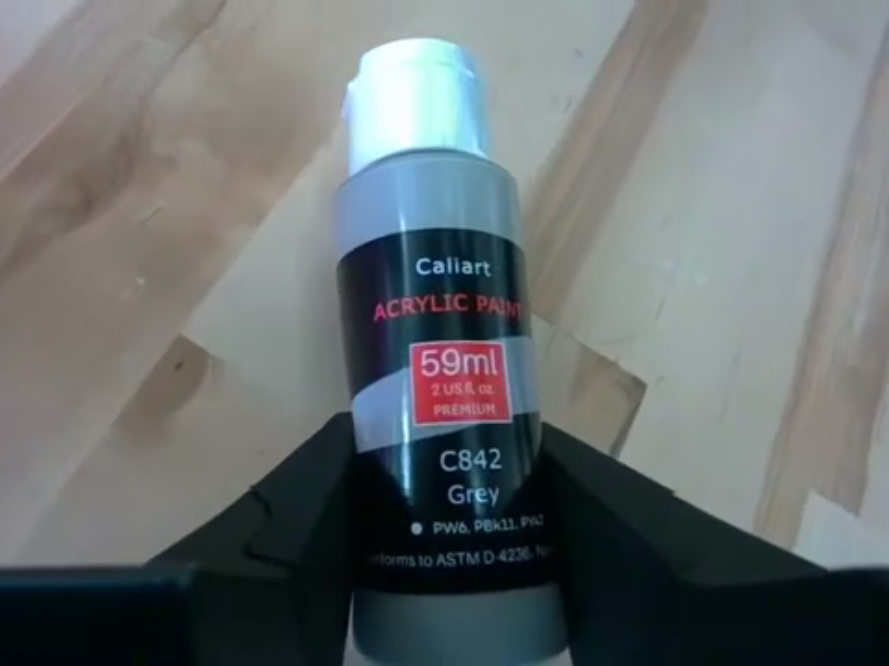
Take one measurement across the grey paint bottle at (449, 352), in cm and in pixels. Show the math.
Actual size ≈ 2.9 cm
Opposite edges: (347, 357), (532, 349)
Size in pixels = √((532 − 347)² + (357 − 349)²) = 185 px
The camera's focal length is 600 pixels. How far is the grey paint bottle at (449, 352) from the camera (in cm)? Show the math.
Distance from the camera = focal length × actual size ÷ size in pixels = 600 × 2.9 ÷ 185 = 9.4 cm
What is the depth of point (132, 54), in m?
0.124
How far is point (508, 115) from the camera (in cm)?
14.1
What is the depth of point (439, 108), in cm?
10.0
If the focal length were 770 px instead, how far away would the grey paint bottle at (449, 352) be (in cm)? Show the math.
Distance from the camera = focal length × actual size ÷ size in pixels = 770 × 2.9 ÷ 185 = 12.1 cm
